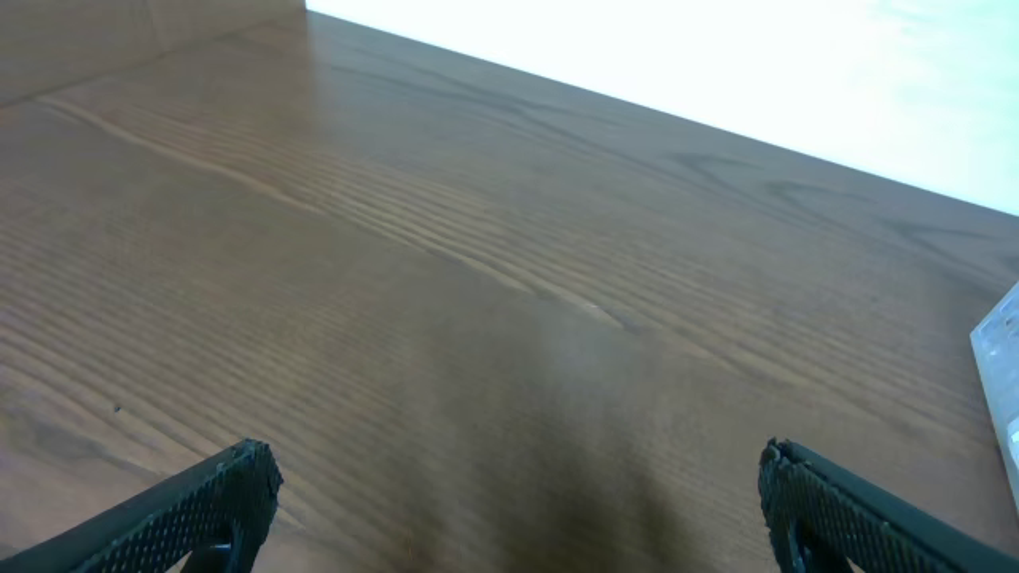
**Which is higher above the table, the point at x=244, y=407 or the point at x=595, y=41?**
the point at x=595, y=41

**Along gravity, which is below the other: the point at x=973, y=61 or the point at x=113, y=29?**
the point at x=113, y=29

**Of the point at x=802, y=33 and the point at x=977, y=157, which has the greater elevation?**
the point at x=802, y=33

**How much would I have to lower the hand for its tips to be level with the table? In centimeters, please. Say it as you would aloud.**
fourteen centimetres

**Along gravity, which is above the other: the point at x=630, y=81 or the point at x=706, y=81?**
the point at x=706, y=81

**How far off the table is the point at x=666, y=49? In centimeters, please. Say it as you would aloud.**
six centimetres

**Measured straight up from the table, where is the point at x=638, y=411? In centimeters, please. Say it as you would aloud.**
zero centimetres

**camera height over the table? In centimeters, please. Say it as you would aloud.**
twenty-three centimetres

